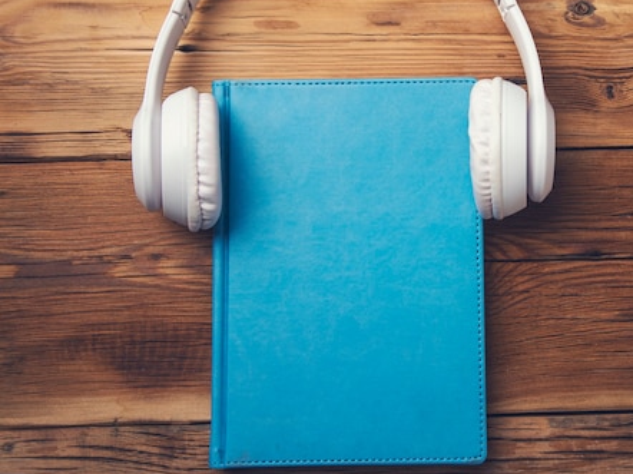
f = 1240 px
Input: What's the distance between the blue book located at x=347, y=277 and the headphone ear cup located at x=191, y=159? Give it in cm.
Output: approximately 11.4cm
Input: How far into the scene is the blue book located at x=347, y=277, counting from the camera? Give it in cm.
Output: approximately 69.2cm
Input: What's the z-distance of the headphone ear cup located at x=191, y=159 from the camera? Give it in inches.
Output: approximately 25.1in
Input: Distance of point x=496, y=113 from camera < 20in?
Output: no
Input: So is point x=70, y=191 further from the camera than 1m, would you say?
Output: no
